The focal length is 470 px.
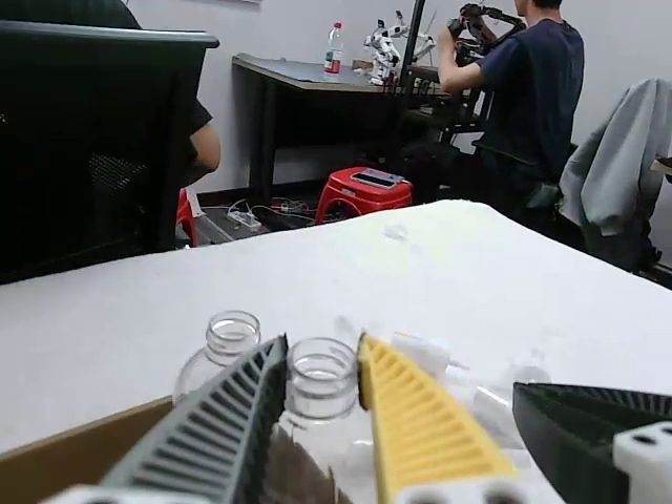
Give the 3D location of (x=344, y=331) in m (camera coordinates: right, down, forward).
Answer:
(0.005, 0.059, 0.358)

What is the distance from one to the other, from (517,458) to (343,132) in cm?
207.3

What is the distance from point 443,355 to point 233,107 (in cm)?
188.4

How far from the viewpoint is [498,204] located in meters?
1.63

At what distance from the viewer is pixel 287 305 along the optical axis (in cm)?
37.8

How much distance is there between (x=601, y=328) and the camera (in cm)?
40.9

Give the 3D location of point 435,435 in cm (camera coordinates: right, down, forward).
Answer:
(1.9, 3.5, 9.1)

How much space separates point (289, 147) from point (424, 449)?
2.16m

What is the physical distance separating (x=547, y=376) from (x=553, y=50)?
4.514ft

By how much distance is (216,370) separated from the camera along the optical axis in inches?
6.52

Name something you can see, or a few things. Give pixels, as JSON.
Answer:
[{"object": "clear bottle", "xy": [322, 374]}]

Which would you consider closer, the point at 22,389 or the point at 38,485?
the point at 38,485

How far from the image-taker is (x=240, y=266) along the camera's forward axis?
1.374 feet

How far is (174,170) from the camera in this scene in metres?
0.56

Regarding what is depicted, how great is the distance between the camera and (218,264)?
0.42 meters

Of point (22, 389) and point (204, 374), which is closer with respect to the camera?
point (204, 374)

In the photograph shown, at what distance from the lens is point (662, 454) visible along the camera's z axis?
0.360ft

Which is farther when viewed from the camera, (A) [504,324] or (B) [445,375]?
(A) [504,324]
